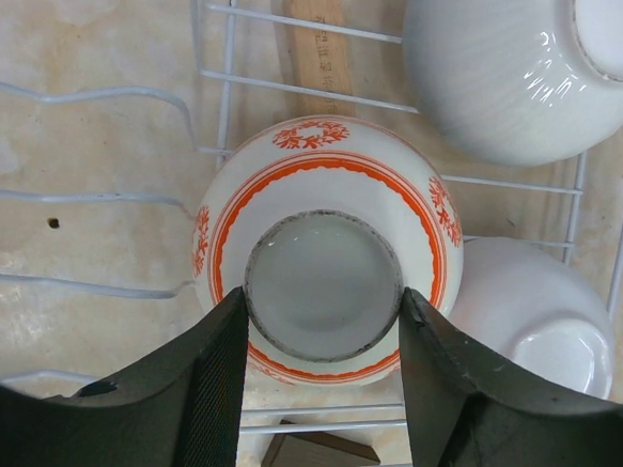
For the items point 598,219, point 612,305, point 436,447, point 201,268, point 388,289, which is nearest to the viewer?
point 436,447

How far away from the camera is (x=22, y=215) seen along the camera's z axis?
211 mm

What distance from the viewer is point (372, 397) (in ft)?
0.858

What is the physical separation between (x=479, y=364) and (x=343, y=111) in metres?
0.161

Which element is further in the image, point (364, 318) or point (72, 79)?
point (72, 79)

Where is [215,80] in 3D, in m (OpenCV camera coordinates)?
(-0.045, -0.072, 0.221)

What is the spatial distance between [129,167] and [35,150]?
0.040 m

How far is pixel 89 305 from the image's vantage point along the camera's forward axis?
222 mm

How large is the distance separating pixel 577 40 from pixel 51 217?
22.7 cm

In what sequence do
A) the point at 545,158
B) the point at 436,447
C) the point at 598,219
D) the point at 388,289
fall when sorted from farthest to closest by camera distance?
the point at 598,219, the point at 545,158, the point at 388,289, the point at 436,447

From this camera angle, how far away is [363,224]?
0.136 meters

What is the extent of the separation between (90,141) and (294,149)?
110mm

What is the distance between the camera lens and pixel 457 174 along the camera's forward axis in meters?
0.254

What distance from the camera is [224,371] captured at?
0.340 ft

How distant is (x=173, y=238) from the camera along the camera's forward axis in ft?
0.743

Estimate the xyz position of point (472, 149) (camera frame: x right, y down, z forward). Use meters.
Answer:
(0.073, -0.038, 0.207)

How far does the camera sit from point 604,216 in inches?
11.02

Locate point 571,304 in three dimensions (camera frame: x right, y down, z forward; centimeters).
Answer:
(11.2, 3.1, 19.4)

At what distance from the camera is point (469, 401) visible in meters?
0.069

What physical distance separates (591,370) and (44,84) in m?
0.272

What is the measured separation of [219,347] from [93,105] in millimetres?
158

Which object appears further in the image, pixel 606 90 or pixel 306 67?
pixel 306 67

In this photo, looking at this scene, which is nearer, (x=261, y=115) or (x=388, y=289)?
(x=388, y=289)
